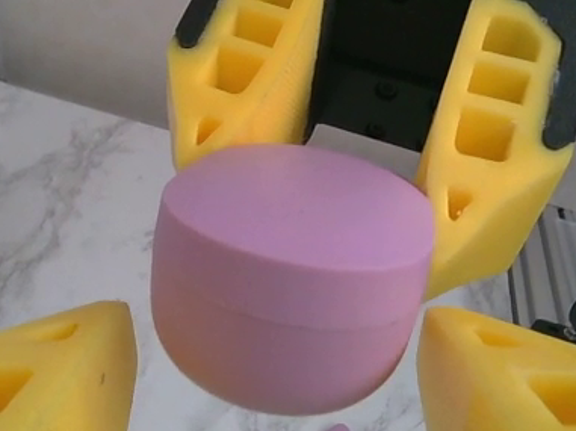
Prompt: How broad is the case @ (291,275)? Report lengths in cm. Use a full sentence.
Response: The case @ (291,275) has a width of 3.7 centimetres.

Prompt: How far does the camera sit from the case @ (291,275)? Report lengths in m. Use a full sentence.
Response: The case @ (291,275) appears at a camera distance of 0.071 metres.

